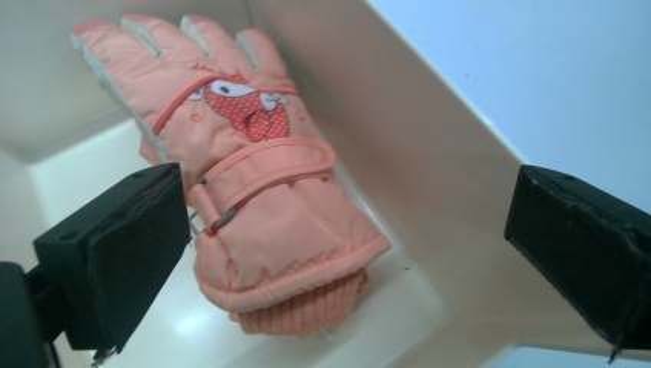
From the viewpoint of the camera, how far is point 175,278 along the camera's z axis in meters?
0.22

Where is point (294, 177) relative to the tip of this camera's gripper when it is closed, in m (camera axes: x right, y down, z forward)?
(-0.024, -0.005, 0.041)

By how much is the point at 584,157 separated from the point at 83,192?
1.254 feet

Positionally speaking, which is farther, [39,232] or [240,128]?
[39,232]

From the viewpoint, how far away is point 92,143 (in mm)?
258

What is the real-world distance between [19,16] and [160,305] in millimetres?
195

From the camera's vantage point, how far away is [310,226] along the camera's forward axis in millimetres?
145

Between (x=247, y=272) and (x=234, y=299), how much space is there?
1.3 cm

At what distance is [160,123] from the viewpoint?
0.16m

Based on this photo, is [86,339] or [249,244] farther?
[249,244]

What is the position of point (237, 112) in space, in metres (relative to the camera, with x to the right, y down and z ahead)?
(-0.044, -0.036, 0.165)

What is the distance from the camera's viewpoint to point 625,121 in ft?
0.90

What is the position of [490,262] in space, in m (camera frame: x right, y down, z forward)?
(0.078, 0.037, 0.156)

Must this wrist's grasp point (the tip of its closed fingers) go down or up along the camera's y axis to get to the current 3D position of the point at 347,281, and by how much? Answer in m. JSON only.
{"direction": "down", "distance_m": 0.043}

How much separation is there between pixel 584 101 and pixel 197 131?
1.017 feet

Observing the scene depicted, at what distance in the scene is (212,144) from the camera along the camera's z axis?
15.4 cm

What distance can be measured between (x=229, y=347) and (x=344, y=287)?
0.10 m

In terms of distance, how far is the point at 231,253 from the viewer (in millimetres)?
141

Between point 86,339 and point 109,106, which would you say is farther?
point 109,106

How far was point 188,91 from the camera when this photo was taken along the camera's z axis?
16.2 cm

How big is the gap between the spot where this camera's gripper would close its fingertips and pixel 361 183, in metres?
0.13

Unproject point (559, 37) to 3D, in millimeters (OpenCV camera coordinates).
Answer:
(219, -138, 310)

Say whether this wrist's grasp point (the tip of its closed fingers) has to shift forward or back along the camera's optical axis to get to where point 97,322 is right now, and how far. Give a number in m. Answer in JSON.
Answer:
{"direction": "back", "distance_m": 0.051}

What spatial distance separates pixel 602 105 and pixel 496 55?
96 millimetres

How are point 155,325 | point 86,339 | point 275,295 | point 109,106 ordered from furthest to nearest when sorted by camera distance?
point 109,106 → point 155,325 → point 275,295 → point 86,339

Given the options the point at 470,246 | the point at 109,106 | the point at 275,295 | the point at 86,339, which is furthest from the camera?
the point at 109,106

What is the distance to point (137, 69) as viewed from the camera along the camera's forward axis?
0.17 metres
